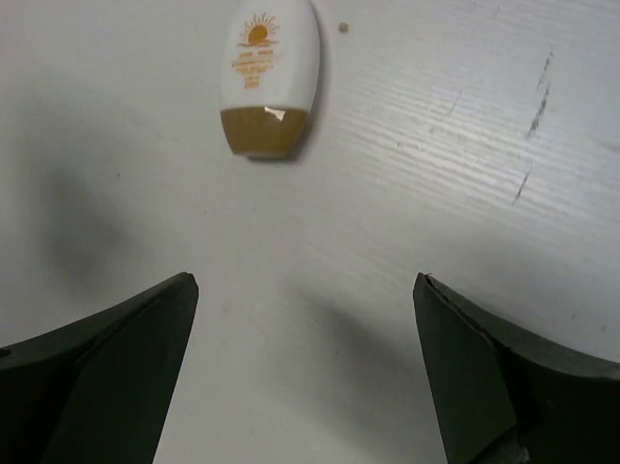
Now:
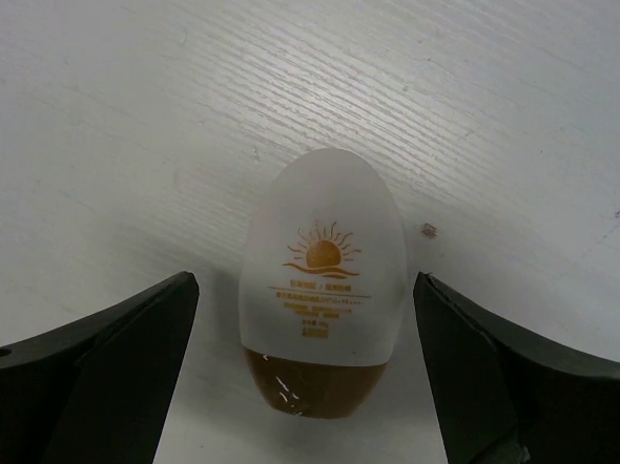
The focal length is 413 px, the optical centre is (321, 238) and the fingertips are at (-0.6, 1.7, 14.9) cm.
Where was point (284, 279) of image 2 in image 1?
[236, 54]
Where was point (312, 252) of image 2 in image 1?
[251, 34]
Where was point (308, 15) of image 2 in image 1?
out of view
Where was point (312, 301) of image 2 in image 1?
[250, 64]
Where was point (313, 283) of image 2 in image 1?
[251, 53]
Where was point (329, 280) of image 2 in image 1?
[260, 49]
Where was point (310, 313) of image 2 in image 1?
[249, 72]
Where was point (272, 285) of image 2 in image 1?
[230, 60]
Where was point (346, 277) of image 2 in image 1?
[270, 45]
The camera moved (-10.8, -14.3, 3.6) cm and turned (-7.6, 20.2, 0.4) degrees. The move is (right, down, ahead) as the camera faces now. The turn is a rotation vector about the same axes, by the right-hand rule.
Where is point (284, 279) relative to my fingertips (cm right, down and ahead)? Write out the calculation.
In image 1: (236, 54)
Lens distortion: small
Corrected for the turn = (236, 54) rotated by (7.6, -20.2, -0.4) degrees = (47, -53)
Shift in y = -53 - 279 = -332 px
Pixels from centre = -53 - 238 = -291 px
Depth = (focal length * move down - pixels from centre * move ahead) / shift = (413 * (-14.3) - (-291) * 3.6) / (-332) = (-5905.9 - (-1047.6)) / (-332) = -4858.3 / (-332) = 14.6 cm
Right of the camera = (x - centre x) * depth / focal length = (284 - 321) * 14.6 / 413 = -1.3 cm
Down from the camera = (y - centre y) * depth / focal length = (279 - 238) * 14.6 / 413 = 1.4 cm
From the fingertips = (right, down, depth) - fingertips = (-1.3, 1.4, 14.6) - (-0.6, 1.7, 14.9) = (-0.7, -0.3, -0.3) cm
Would the fingertips close on that exact spot? yes
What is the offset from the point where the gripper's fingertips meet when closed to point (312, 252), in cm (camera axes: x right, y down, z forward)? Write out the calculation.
In image 1: (251, 34)
Lens distortion: small
Corrected for the turn = (251, 34) rotated by (7.6, -20.2, -0.4) degrees = (67, -76)
Shift in y = -76 - 252 = -328 px
Pixels from centre = -76 - 238 = -314 px
Depth = (focal length * move down - pixels from centre * move ahead) / shift = (413 * (-14.3) - (-314) * 3.6) / (-328) = (-5905.9 - (-1130.4)) / (-328) = -4775.5 / (-328) = 14.6 cm
Right of the camera = (x - centre x) * depth / focal length = (312 - 321) * 14.6 / 413 = -0.3 cm
Down from the camera = (y - centre y) * depth / focal length = (252 - 238) * 14.6 / 413 = 0.5 cm
From the fingertips = (right, down, depth) - fingertips = (-0.3, 0.5, 14.6) - (-0.6, 1.7, 14.9) = (0.3, -1.2, -0.3) cm
Would the fingertips close on that exact spot? maybe
